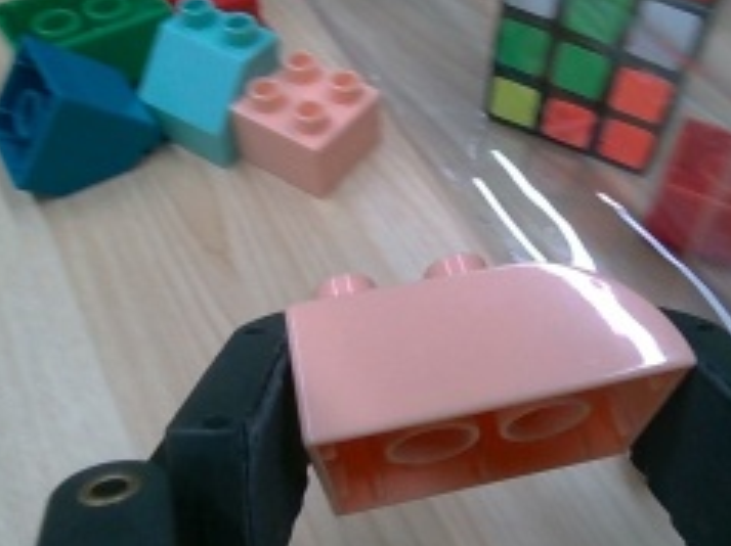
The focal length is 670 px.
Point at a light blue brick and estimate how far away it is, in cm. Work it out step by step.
Position in the image: (216, 50)
Edge pixels: (176, 142), (234, 14)
Size in pixels = sqrt((234 - 176)^2 + (142 - 14)^2) = 141 px
Actual size ≈ 4.1 cm
Distance from the camera = focal length * actual size / size in pixels = 670 * 4.1 / 141 = 19.5 cm
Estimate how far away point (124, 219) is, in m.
0.190
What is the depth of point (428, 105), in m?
0.223
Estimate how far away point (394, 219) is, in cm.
19.4
